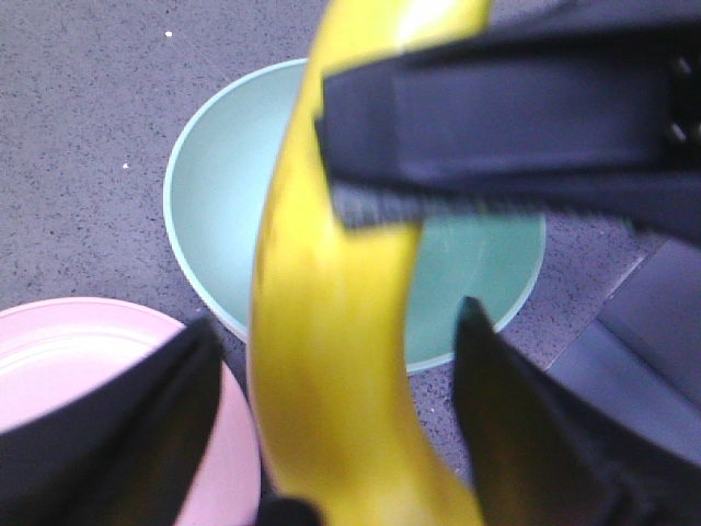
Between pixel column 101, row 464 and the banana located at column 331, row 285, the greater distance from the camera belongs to the banana located at column 331, row 285.
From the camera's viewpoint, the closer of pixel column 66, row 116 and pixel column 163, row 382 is pixel column 163, row 382.
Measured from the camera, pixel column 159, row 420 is 88 millimeters away.
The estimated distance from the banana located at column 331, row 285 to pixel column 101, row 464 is 54 millimeters.
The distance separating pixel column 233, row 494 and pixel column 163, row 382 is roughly 211 millimeters.
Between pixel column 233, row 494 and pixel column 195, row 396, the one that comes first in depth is pixel column 195, row 396.
